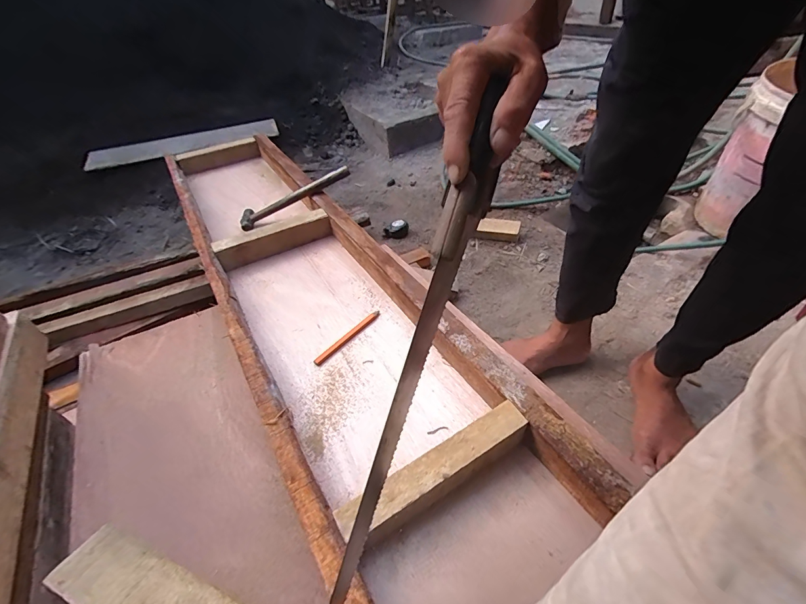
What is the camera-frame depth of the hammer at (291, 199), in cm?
91.2
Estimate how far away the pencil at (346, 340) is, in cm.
63.6
